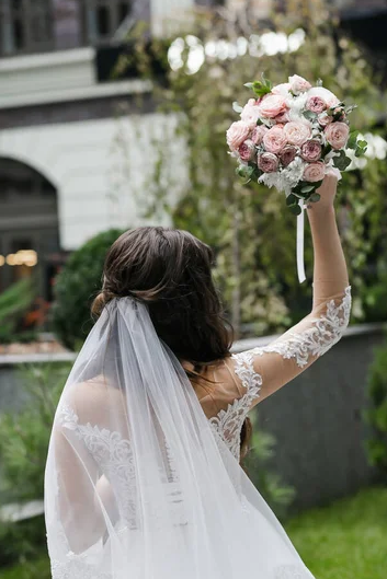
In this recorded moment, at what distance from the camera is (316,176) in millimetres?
2739

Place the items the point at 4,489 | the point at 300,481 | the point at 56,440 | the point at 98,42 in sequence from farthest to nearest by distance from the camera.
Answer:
1. the point at 98,42
2. the point at 300,481
3. the point at 4,489
4. the point at 56,440

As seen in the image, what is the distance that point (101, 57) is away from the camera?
14480 millimetres

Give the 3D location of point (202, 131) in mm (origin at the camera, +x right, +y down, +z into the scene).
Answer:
(74, -1329, 8653)

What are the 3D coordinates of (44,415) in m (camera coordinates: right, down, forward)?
(-0.87, 0.73, 5.94)

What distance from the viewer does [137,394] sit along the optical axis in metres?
2.65

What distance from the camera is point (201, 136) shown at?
8645 millimetres

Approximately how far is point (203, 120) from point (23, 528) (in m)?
4.07

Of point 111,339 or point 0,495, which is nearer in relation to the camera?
point 111,339

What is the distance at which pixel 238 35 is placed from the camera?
905cm

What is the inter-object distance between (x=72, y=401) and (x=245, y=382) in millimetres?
487

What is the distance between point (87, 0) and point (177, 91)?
7.45 meters

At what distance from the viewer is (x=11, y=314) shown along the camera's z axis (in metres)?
10.5

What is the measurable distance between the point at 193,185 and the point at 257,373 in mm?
6301

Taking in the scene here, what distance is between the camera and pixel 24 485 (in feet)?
19.9

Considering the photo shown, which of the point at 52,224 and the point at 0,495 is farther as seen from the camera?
the point at 52,224

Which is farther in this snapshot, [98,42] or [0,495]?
[98,42]

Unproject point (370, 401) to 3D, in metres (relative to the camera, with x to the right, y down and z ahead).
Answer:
(1.57, 0.99, 9.09)

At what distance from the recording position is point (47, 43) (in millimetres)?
16039

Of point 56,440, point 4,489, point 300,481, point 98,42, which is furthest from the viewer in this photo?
point 98,42

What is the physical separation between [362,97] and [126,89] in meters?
6.59

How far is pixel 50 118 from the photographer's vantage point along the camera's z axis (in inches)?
613

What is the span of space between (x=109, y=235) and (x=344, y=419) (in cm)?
277
